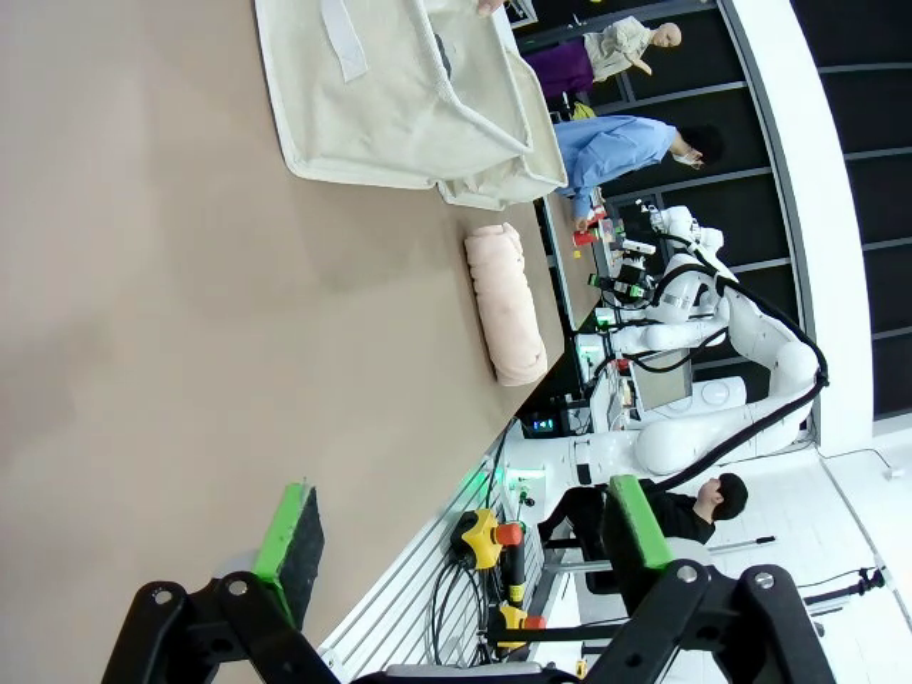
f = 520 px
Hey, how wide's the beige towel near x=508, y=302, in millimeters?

76 millimeters

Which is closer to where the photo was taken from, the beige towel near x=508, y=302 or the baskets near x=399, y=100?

the baskets

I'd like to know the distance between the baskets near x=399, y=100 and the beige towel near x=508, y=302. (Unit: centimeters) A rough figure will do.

37 centimeters

